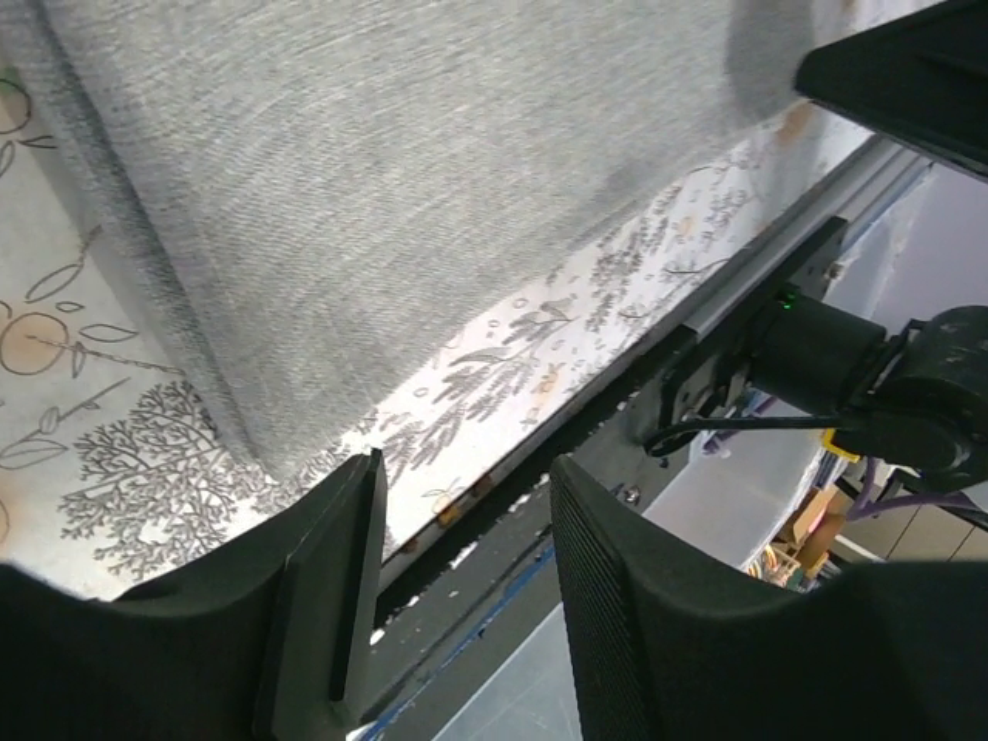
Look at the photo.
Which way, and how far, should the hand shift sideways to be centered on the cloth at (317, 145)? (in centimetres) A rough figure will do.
left: 3 cm
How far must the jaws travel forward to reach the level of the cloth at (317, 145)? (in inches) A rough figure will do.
2 in
